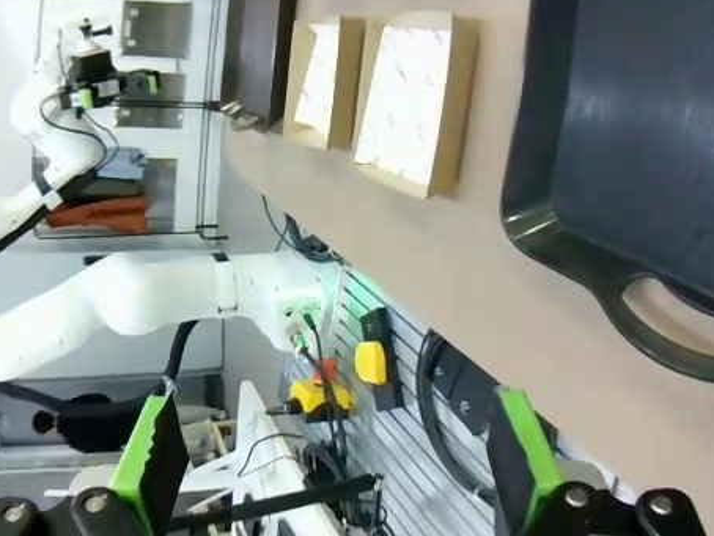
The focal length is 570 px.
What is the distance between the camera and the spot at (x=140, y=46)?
372.4 cm
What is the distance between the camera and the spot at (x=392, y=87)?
47.8 cm
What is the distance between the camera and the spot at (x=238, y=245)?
407.1 cm
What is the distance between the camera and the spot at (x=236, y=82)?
96.8 cm
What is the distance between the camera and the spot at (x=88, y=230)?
401.6 cm
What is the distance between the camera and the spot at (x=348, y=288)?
92.4 cm
